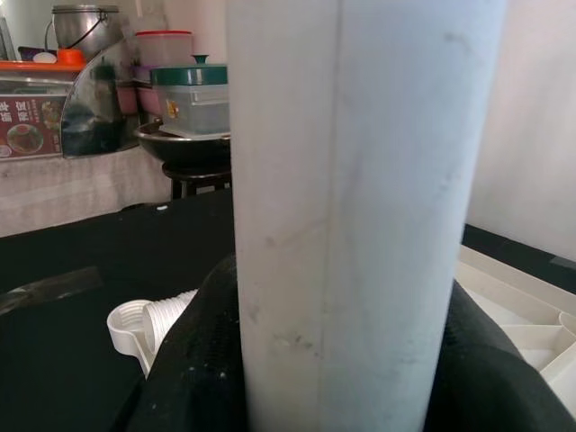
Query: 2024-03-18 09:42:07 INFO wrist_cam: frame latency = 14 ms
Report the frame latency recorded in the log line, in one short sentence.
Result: The frame latency was 14 ms.
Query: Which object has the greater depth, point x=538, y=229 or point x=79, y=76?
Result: point x=79, y=76
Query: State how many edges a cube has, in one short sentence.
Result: A cube has 12 edges.
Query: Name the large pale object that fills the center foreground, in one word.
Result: Tube
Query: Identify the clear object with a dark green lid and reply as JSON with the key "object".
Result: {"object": "plastic container"}
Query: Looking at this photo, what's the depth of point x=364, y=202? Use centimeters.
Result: approx. 5.9 centimeters
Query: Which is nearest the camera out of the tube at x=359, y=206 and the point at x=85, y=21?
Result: the tube
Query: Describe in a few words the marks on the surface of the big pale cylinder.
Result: Faint dark smudges and scuffs
